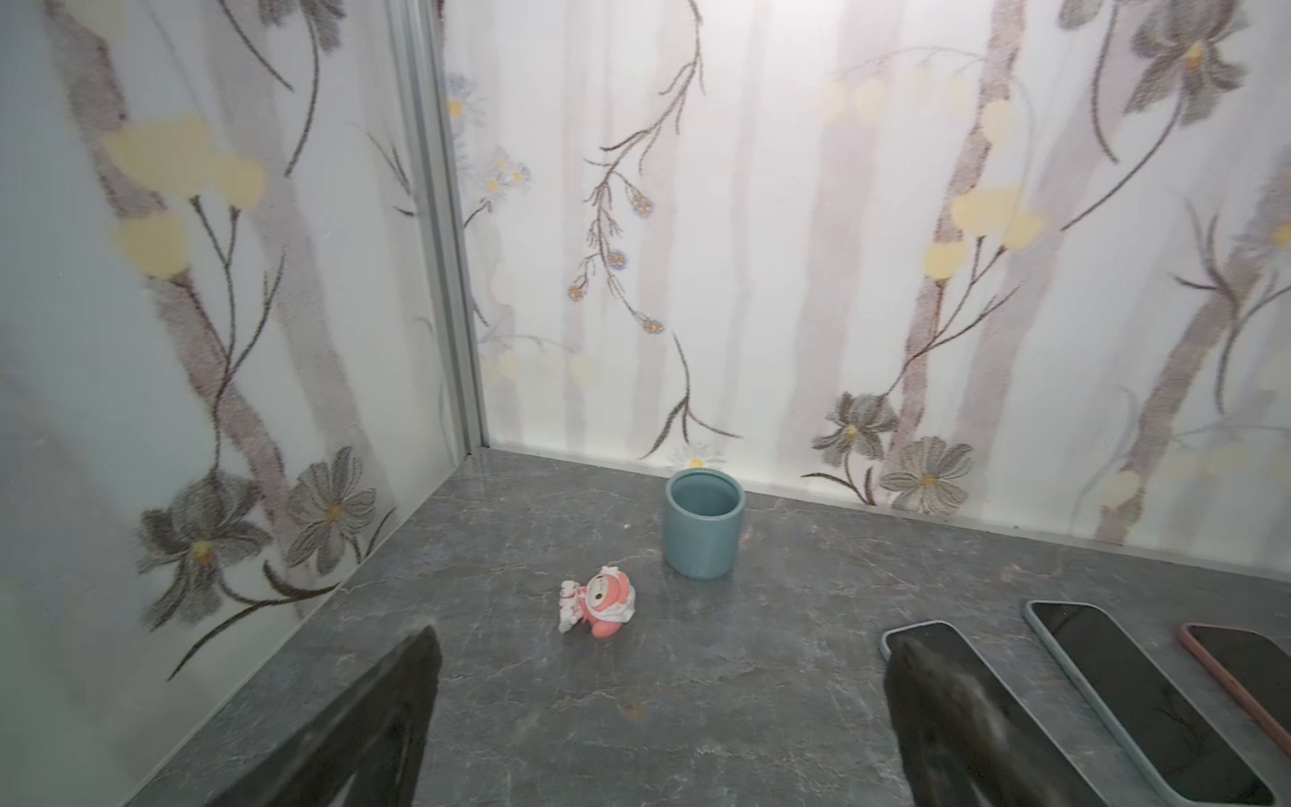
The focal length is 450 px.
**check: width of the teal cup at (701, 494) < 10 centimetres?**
yes

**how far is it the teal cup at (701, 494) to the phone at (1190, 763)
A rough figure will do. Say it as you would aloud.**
thirty-eight centimetres

